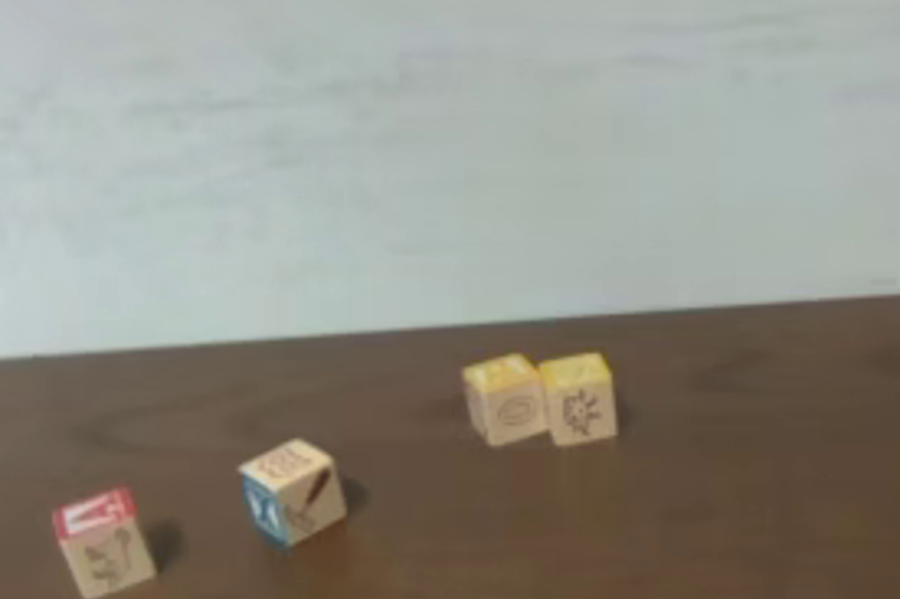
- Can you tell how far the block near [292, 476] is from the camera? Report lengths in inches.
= 17.0
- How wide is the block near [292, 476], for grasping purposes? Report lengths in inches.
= 1.5
